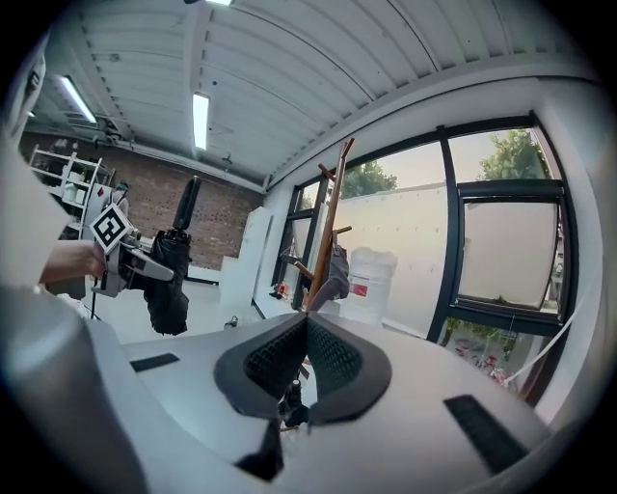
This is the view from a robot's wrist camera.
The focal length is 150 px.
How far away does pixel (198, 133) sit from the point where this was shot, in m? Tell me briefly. 1.49 meters or so.
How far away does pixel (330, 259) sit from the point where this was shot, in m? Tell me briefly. 0.51 meters or so.
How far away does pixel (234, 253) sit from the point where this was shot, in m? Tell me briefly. 3.43 meters or so.
